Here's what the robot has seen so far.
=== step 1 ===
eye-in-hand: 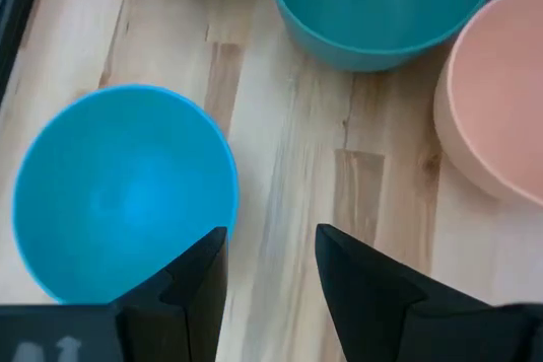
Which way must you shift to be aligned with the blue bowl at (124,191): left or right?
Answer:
left
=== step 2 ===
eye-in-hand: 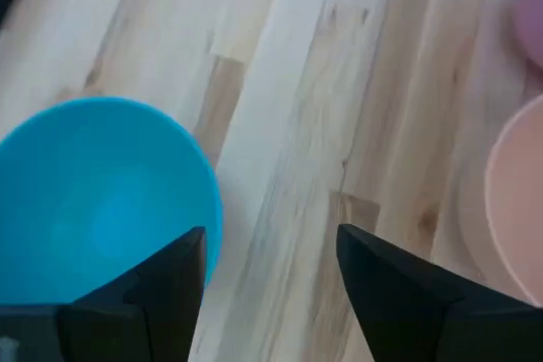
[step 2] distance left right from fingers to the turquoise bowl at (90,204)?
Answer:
left: 4.9 inches
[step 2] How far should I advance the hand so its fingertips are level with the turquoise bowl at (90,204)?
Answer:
approx. 5.1 inches
